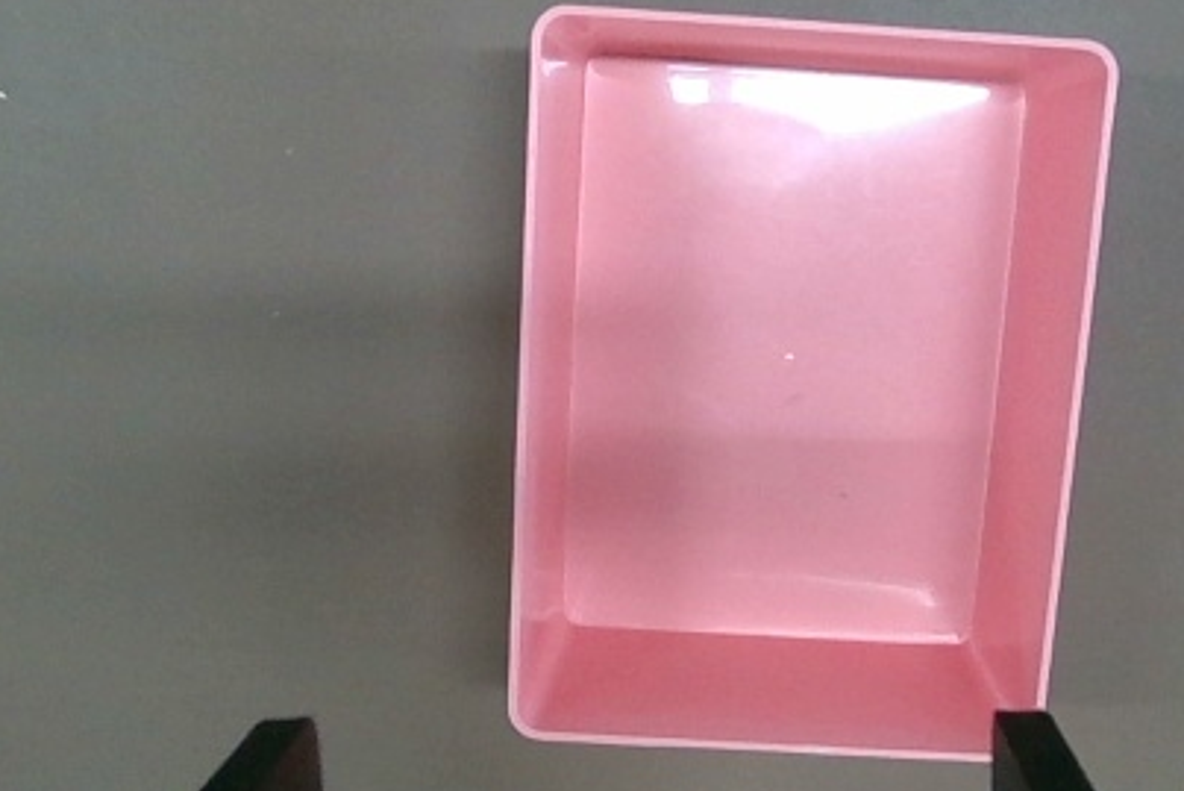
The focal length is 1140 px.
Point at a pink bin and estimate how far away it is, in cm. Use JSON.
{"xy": [797, 404], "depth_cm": 58.6}
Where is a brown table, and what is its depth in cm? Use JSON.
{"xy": [139, 198], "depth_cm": 56.7}
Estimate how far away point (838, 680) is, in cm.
56.7
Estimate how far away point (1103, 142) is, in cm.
47.4
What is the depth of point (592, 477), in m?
0.592
